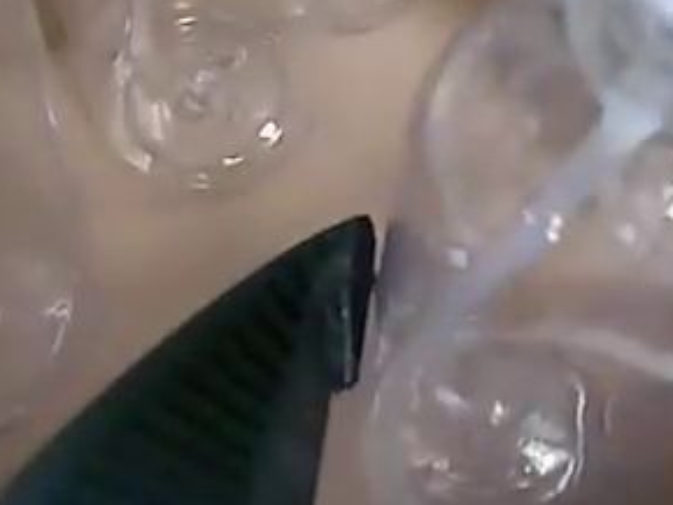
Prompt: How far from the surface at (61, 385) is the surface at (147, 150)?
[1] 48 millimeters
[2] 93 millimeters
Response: [1]

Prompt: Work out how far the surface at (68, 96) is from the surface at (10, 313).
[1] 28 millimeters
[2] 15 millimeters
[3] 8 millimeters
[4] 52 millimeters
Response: [4]

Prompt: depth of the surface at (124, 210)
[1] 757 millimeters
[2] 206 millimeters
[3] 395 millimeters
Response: [2]

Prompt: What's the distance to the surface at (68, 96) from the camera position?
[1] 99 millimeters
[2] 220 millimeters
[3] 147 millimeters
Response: [2]

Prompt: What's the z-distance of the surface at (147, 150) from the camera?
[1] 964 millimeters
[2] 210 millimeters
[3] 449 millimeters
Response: [2]

